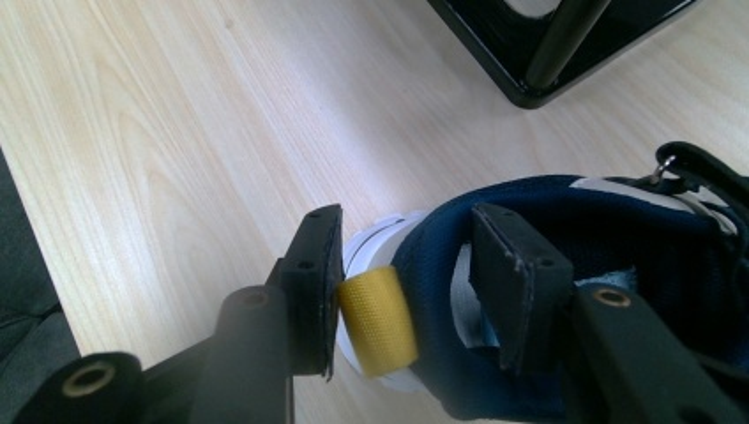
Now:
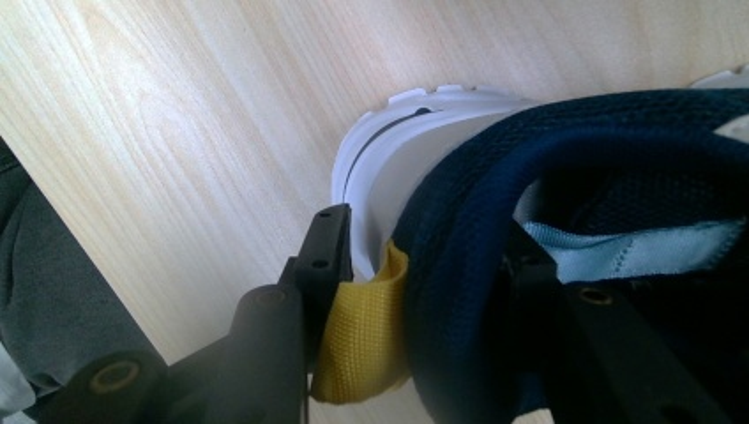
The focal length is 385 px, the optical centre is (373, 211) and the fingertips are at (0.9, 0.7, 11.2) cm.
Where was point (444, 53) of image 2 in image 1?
[412, 190]
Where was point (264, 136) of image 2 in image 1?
[275, 257]
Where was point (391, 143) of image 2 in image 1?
[380, 240]
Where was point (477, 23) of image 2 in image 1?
[434, 171]
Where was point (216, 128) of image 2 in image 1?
[236, 252]
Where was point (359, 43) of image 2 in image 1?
[351, 186]
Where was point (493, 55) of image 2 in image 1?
[448, 190]
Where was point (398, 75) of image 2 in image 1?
[380, 206]
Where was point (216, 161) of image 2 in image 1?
[232, 279]
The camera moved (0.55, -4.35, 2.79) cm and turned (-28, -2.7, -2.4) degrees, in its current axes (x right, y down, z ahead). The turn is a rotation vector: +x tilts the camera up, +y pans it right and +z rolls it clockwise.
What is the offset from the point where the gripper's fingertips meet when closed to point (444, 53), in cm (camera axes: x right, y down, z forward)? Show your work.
In image 1: (412, 190)
Lens distortion: small
With the camera's turn undone = (412, 190) rotated by (28, 2.7, 2.4) degrees = (444, -20)
Disparity in y = -20 − 53 = -73 px
Pixels from centre = -20 − 211 = -231 px
Depth = (focal length × move down − pixels from centre × move ahead) / disparity = (385 × (-4.35) − (-231) × 2.79) / (-73) = (-1674.75 − (-644.49)) / (-73) = -1030.26 / (-73) = 14.1 cm
Right of the camera = (x − centre x) × depth / focal length = (444 − 373) × 14.1 / 385 = 2.6 cm
Down from the camera = (y − centre y) × depth / focal length = (53 − 211) × 14.1 / 385 = -5.8 cm
From the fingertips = (right, down, depth) − fingertips = (2.6, -5.8, 14.1) − (0.9, 0.7, 11.2) = (1.7, -6.5, 2.9) cm
Between the fingers? no
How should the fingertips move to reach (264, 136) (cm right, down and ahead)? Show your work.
In image 1: (275, 257)
Lens distortion: small
With the camera's turn undone = (275, 257) rotated by (28, 2.7, 2.4) degrees = (291, 58)
Disparity in y = 58 − 136 = -78 px
Pixels from centre = 58 − 211 = -153 px
Depth = (focal length × move down − pixels from centre × move ahead) / disparity = (385 × (-4.35) − (-153) × 2.79) / (-78) = (-1674.75 − (-426.87)) / (-78) = -1247.88 / (-78) = 16.0 cm
Right of the camera = (x − centre x) × depth / focal length = (264 − 373) × 16.0 / 385 = -4.5 cm
Down from the camera = (y − centre y) × depth / focal length = (136 − 211) × 16.0 / 385 = -3.1 cm
From the fingertips = (right, down, depth) − fingertips = (-4.5, -3.1, 16.0) − (0.9, 0.7, 11.2) = (-5.4, -3.8, 4.8) cm
Between the fingers? no
